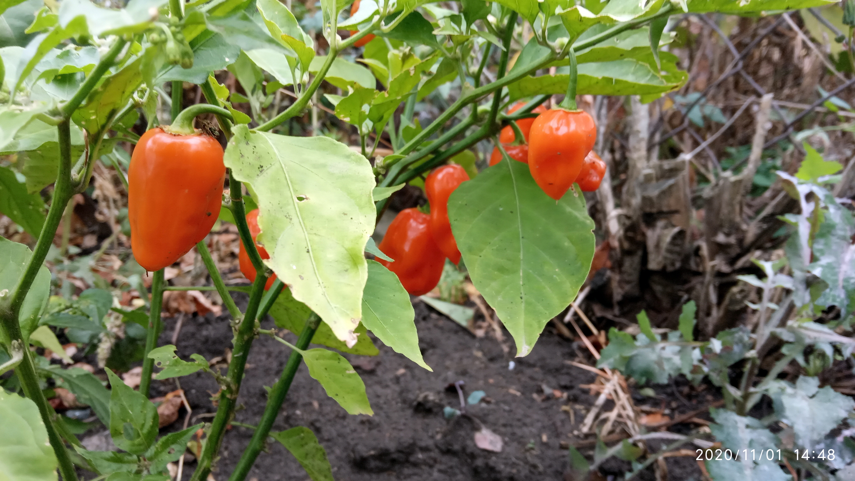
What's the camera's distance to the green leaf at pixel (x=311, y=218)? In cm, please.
18.9 cm.
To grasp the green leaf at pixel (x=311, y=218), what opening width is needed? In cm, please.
4.1 cm.
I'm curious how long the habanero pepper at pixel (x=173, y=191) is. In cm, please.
6.0 cm.
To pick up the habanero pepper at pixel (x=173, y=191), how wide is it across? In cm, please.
3.5 cm.
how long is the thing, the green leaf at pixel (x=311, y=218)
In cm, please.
7.3 cm.
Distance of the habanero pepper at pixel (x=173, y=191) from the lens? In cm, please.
20.4 cm.
